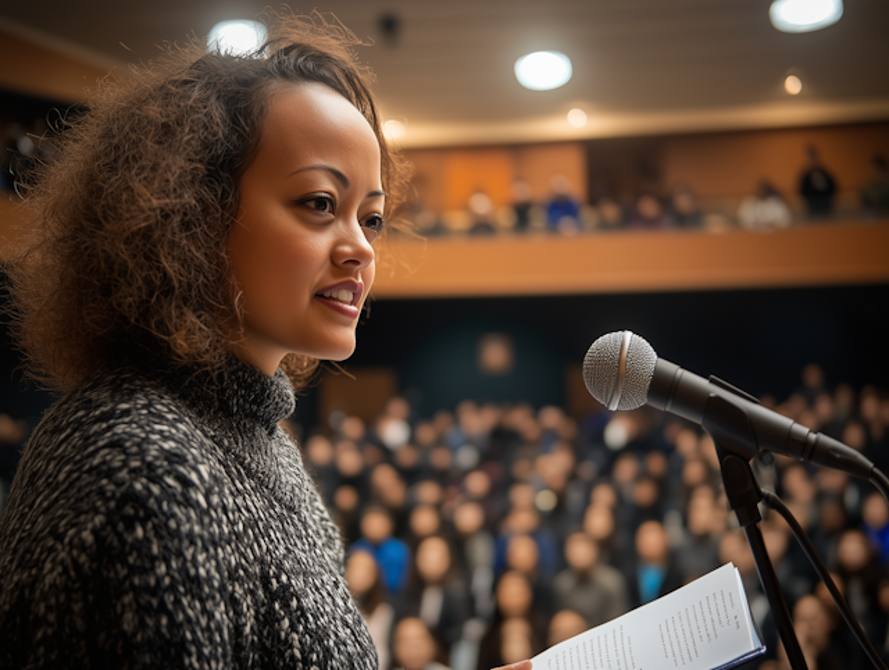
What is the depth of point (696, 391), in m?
0.847
